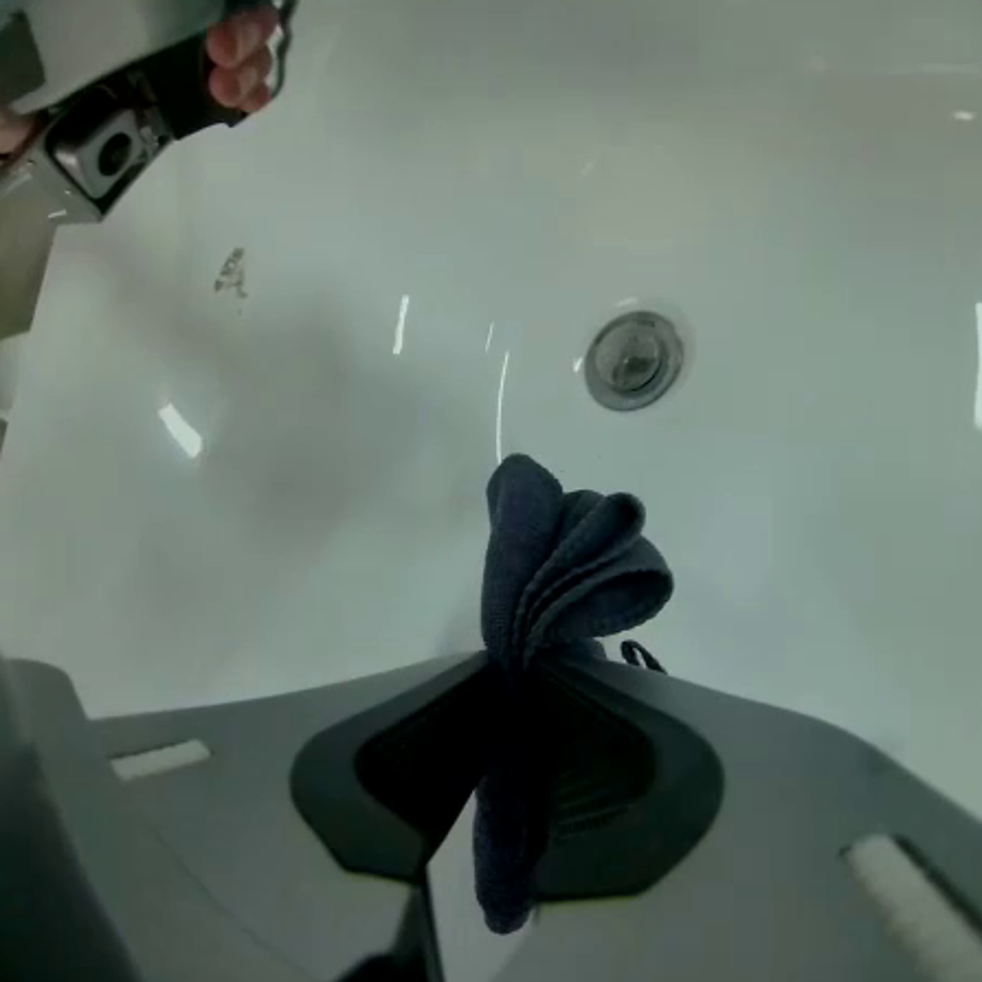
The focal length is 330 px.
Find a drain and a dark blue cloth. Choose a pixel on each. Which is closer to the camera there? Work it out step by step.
Drain: at (638, 354), depth ≈ 19.8 cm
Dark blue cloth: at (574, 572), depth ≈ 10.2 cm
Comparison: 10.2 < 19.8
Closer to the camera: dark blue cloth
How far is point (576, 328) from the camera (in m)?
0.219
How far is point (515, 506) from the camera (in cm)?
11.5
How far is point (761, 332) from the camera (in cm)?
14.9
